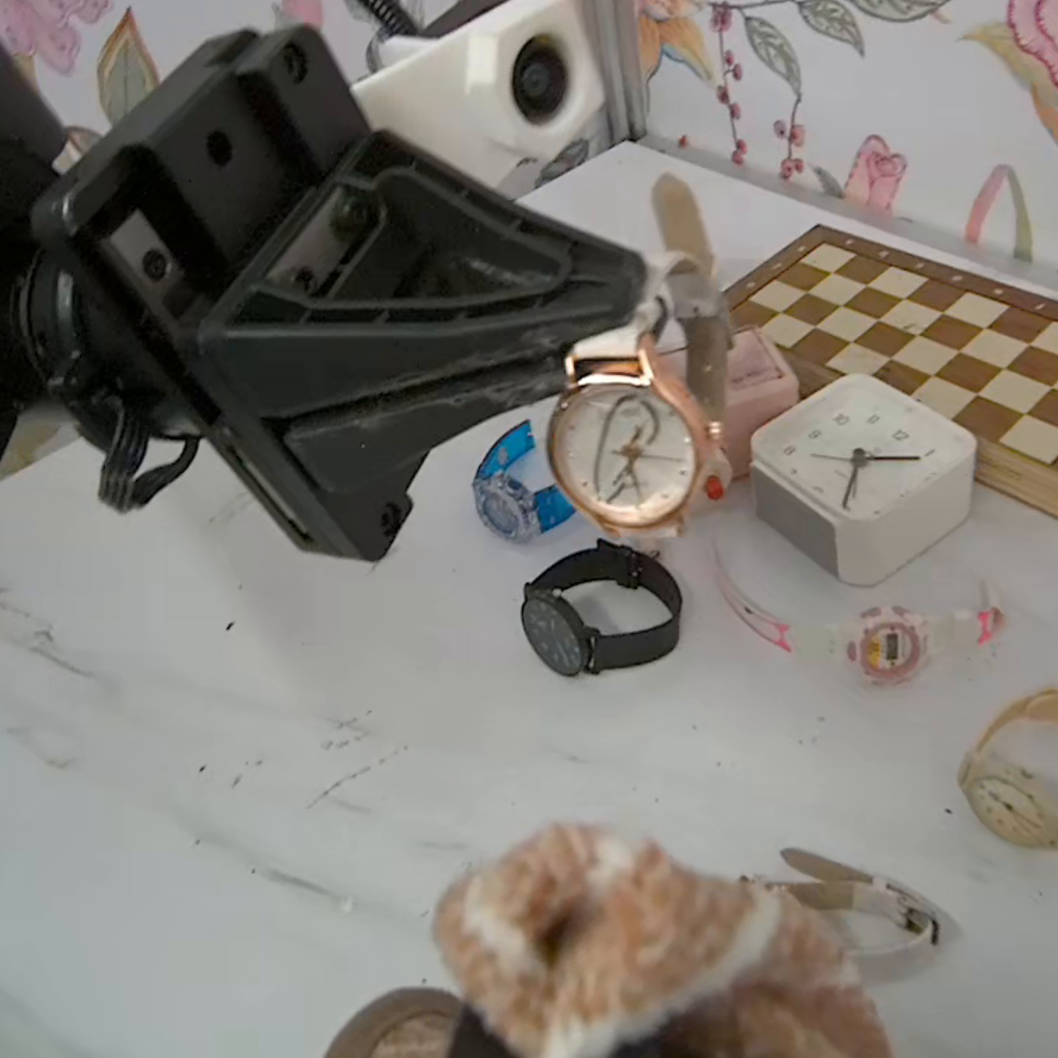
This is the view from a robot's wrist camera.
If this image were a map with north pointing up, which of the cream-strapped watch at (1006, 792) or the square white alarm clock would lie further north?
The square white alarm clock

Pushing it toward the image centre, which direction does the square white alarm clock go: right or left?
Left

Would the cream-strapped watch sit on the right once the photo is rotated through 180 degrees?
No

